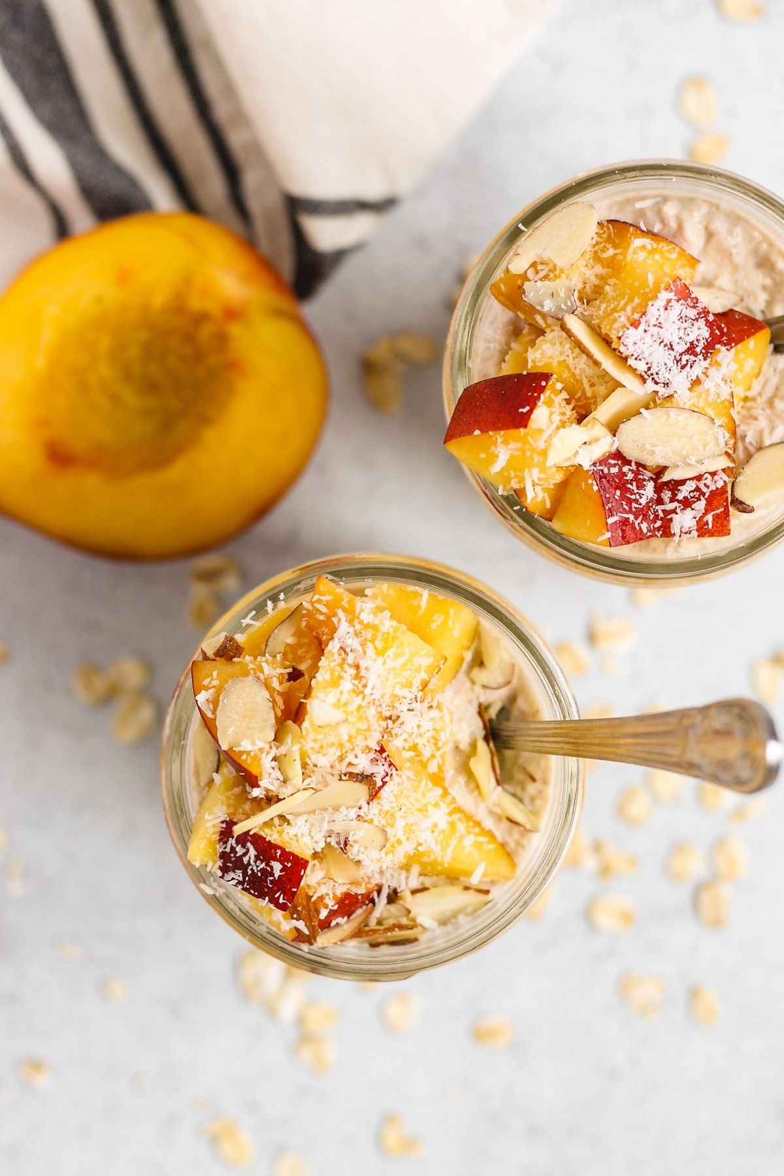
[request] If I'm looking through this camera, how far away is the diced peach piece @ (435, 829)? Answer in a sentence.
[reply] The camera's distance to the diced peach piece @ (435, 829) comes out to 28.5cm.
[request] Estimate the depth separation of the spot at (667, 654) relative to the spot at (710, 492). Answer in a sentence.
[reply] From the camera, the spot at (667, 654) is more distant than the spot at (710, 492) by 10.2cm.
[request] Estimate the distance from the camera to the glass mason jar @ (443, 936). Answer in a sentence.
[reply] The distance from the camera to the glass mason jar @ (443, 936) is 30.9cm.
